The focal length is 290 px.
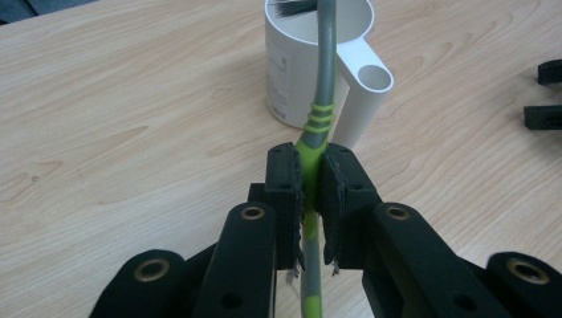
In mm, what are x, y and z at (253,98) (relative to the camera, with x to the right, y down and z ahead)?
(-26, -59, 279)

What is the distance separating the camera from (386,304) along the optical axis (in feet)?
0.217

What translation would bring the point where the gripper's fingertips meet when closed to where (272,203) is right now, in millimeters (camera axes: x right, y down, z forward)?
(-12, 5, -34)

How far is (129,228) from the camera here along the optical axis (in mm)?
213

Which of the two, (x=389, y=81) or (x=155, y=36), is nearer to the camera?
(x=389, y=81)

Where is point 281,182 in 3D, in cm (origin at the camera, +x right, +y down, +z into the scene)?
(0.0, 0.7, 8.3)

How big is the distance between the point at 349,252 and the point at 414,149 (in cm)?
21.2

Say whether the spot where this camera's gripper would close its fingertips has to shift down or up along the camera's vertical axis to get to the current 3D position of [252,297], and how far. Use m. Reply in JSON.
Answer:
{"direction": "down", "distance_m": 0.016}

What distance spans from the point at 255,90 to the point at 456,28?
0.269m

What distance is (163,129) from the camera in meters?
0.255

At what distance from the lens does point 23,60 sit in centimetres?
28.2

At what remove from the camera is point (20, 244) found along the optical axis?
0.203 m

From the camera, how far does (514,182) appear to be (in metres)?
0.255

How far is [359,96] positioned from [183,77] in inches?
7.39

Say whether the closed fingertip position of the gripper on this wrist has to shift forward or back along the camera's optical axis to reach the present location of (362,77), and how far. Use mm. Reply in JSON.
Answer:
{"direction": "forward", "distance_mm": 63}

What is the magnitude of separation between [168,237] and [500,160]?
29.7 cm

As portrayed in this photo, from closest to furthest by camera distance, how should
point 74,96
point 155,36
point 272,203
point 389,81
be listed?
point 272,203, point 389,81, point 74,96, point 155,36

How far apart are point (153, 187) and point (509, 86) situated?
37.6cm

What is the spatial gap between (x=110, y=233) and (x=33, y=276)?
0.052 meters

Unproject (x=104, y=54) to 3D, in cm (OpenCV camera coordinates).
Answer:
(-18.1, -10.7, 29.3)

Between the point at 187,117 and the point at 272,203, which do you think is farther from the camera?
the point at 187,117

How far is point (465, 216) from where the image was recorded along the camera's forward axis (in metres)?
0.235

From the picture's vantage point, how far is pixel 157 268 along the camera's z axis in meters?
0.060

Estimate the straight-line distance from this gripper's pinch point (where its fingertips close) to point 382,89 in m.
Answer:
0.095

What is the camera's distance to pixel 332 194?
0.087 meters

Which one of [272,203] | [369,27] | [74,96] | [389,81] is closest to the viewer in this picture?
[272,203]

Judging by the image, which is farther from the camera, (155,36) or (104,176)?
(155,36)
